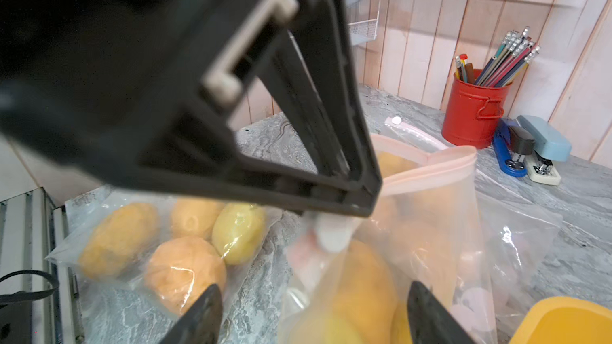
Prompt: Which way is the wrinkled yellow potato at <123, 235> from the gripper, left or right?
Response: Left.

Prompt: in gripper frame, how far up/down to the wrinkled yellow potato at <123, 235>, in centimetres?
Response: Down by 13.0 centimetres.

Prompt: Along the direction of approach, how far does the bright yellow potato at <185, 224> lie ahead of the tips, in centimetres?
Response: Roughly 18.3 centimetres.

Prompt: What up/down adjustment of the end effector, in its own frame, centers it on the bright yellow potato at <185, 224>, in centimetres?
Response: Down by 13.3 centimetres.

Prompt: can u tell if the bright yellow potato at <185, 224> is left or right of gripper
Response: Left.

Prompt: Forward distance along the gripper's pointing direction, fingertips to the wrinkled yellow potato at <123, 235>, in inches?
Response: Roughly 6.4 inches.

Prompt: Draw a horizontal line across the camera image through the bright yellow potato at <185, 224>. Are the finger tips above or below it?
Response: Below.

